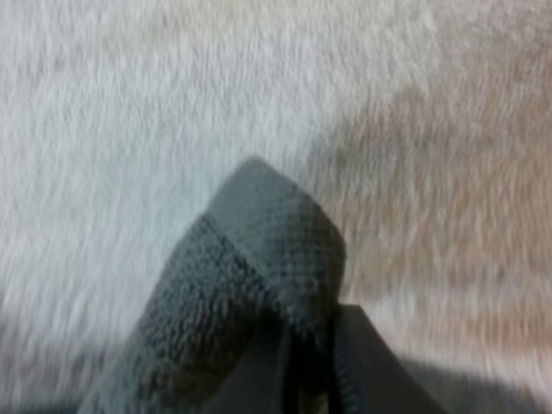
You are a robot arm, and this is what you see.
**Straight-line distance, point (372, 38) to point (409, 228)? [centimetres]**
7.3 cm.

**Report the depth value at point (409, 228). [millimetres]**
211 mm.

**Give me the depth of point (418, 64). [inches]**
8.4 in.

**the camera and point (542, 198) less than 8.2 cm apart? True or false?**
False.

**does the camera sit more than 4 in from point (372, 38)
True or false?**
True.

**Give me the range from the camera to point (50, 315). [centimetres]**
25.4 cm.

